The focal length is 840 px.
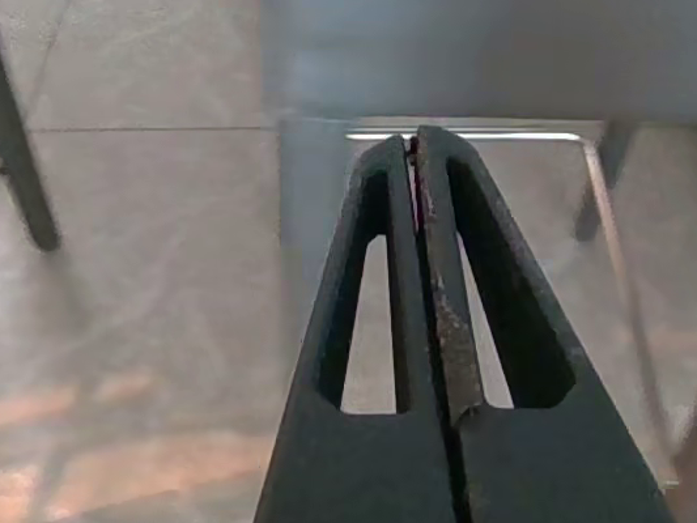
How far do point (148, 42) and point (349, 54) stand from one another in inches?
42.91

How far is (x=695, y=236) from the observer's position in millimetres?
1160

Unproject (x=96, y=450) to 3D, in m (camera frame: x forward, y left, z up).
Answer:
(0.924, 0.270, -0.201)

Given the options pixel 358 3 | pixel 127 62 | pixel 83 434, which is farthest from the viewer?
pixel 127 62

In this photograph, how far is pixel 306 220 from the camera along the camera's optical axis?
0.503 meters

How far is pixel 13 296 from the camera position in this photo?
105.3 cm

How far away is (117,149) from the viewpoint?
4.055 feet

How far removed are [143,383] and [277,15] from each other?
0.661m

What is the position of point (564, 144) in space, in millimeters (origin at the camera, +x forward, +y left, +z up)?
(1284, -333, 181)

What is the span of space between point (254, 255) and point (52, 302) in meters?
0.257

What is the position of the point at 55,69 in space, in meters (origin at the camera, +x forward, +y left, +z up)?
(1.358, 0.479, 0.315)

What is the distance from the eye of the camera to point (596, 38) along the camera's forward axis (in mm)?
416

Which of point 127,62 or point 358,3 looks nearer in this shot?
point 358,3

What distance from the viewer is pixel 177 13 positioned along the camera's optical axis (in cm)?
147.4

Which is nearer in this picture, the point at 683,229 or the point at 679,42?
the point at 679,42

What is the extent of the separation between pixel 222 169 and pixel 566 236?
0.495 metres

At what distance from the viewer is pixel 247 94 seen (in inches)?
52.45

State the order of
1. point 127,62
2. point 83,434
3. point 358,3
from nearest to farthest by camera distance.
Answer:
1. point 358,3
2. point 83,434
3. point 127,62

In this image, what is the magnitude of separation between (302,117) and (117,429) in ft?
1.969

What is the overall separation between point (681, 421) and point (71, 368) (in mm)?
704

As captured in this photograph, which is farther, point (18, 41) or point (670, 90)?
point (18, 41)

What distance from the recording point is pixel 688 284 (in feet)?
3.625

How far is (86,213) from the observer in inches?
45.26
